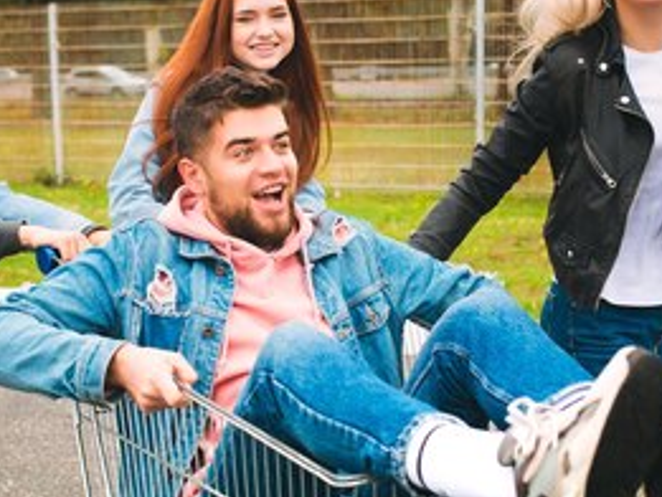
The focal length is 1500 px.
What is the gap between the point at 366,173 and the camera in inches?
558

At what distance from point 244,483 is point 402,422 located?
39cm

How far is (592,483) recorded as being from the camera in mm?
2199

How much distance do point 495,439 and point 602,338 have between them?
4.00ft

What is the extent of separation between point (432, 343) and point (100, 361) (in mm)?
617

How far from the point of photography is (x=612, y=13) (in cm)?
372

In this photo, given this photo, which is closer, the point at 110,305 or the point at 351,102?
the point at 110,305

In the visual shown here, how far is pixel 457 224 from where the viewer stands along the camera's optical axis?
11.9 feet

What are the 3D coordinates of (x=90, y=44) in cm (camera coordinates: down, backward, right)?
(-207, -1524, -244)

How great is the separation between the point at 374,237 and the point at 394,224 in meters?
8.51

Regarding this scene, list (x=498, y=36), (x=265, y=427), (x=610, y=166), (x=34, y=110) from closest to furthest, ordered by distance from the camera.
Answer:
1. (x=265, y=427)
2. (x=610, y=166)
3. (x=498, y=36)
4. (x=34, y=110)

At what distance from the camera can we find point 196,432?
9.27 feet

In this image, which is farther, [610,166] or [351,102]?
[351,102]

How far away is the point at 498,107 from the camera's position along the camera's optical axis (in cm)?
1331

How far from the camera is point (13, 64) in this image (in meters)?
15.9

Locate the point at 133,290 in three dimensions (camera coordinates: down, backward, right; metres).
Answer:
(0.09, -3.08, -0.41)

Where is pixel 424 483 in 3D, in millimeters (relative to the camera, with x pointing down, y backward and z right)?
(382, -2422, 153)

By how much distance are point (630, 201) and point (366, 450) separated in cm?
132

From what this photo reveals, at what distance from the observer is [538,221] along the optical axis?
12.4 meters

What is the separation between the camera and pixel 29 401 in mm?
7200

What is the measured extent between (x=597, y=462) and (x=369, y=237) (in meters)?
1.16

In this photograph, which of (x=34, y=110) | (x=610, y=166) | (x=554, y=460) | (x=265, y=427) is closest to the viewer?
(x=554, y=460)

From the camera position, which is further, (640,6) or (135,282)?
(640,6)
